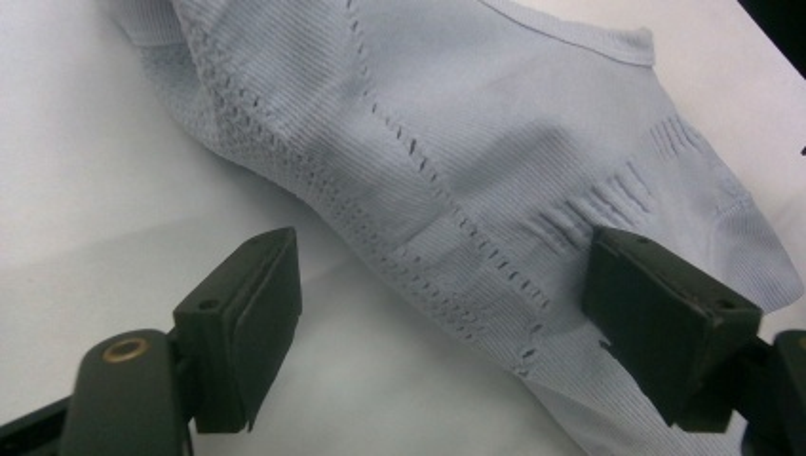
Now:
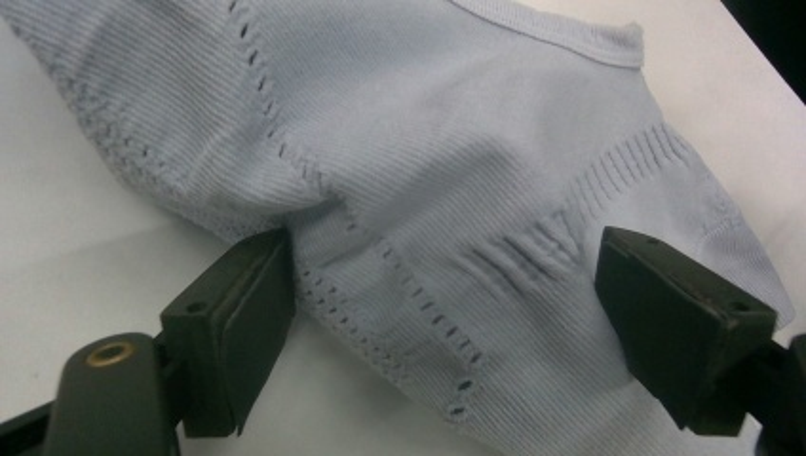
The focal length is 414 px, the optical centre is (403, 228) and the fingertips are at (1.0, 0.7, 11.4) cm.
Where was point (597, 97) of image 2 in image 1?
[622, 91]
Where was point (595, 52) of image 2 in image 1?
[614, 52]
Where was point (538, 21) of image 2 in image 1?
[564, 28]
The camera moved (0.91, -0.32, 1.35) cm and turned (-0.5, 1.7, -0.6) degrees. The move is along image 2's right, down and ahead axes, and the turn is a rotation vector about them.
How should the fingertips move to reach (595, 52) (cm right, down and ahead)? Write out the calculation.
Same point in image 1: (614, 52)
Lens distortion: small
Corrected for the turn = (614, 52) rotated by (0.5, -1.7, 0.6) degrees = (601, 52)
Shift in x = 601 - 595 = 6 px, too small to triangulate
Depth: about 12.1 cm
Right of the camera = (x - centre x) * depth / focal length = (595 - 403) * 12.1 / 414 = 5.6 cm
Down from the camera = (y - centre y) * depth / focal length = (52 - 228) * 12.1 / 414 = -5.1 cm
From the fingertips = (right, down, depth) - fingertips = (5.6, -5.1, 12.1) - (1.0, 0.7, 11.4) = (4.6, -5.8, 0.7) cm
If I closed now, would that point be between the fingertips? no
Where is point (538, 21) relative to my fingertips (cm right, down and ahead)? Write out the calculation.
Same point in image 1: (564, 28)
Lens distortion: small
Corrected for the turn = (564, 28) rotated by (0.5, -1.7, 0.6) degrees = (553, 27)
Shift in x = 553 - 538 = 15 px
Pixels from centre = 553 - 403 = 150 px
Depth = (focal length * move right - pixels from centre * move ahead) / shift = (414 * 0.91 - 150 * 1.35) / 15 = (376.74 - 202.5) / 15 = 174.24 / 15 = 11.6 cm
Right of the camera = (x - centre x) * depth / focal length = (538 - 403) * 11.6 / 414 = 3.8 cm
Down from the camera = (y - centre y) * depth / focal length = (21 - 228) * 11.6 / 414 = -5.8 cm
From the fingertips = (right, down, depth) - fingertips = (3.8, -5.8, 11.6) - (1.0, 0.7, 11.4) = (2.8, -6.5, 0.2) cm
If I closed now, would that point be between the fingertips? no
